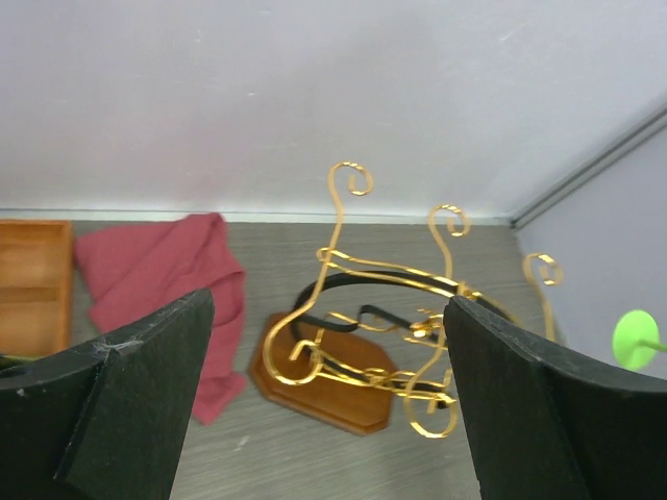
How much is the distance from point [321, 128] to point [82, 457]? In mm, please. Answer: 533 millimetres.
Find which of point [52, 334] and point [82, 457] lies farther from the camera. Answer: Point [52, 334].
Please determine whether point [291, 80] is closer to the camera than point [613, 210]. Answer: Yes.
Distance of point [321, 128] from the lens? In mm, please. Answer: 563 millimetres.
